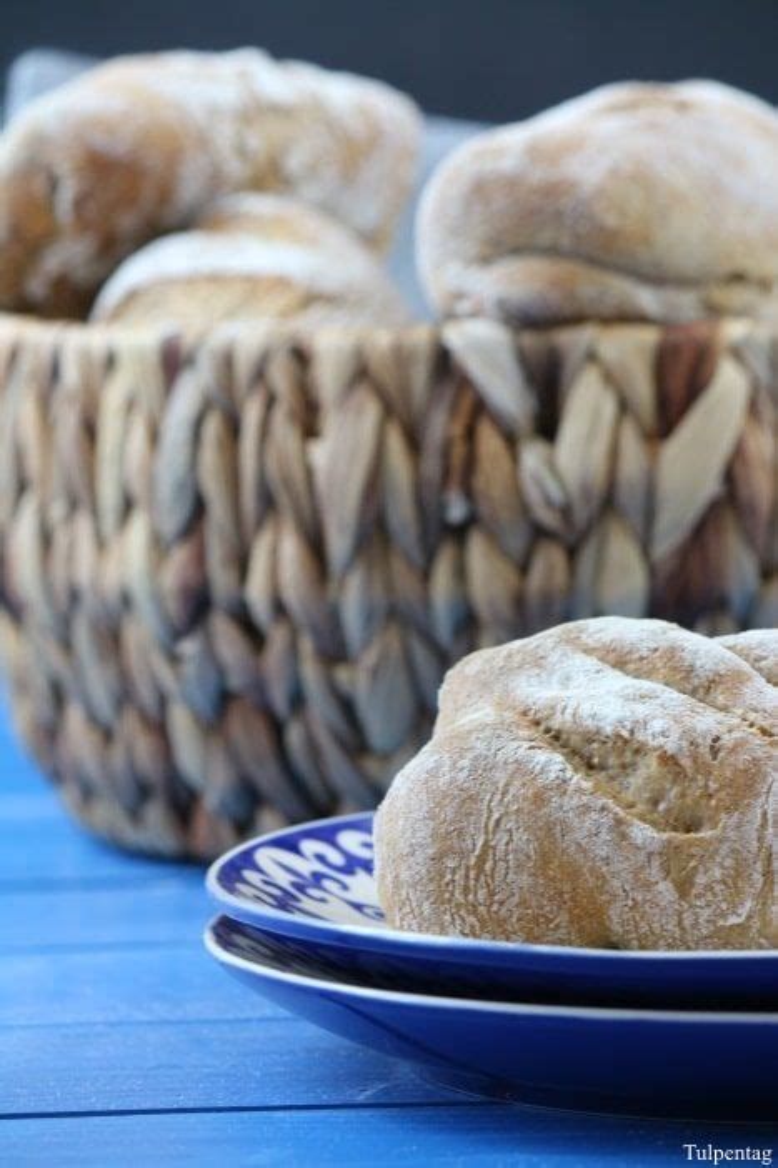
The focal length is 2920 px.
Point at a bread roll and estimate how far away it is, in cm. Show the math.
Pixel: (252, 272)
Edge pixels: (105, 285), (382, 269)
Apparent size = sqrt((382 - 105)^2 + (285 - 269)^2) = 277 px
Actual size: about 8.5 cm
Distance = focal length * actual size / apparent size = 2920 * 8.5 / 277 = 89.6 cm
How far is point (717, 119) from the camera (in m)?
0.832
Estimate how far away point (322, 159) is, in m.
0.987
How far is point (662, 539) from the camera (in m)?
0.808
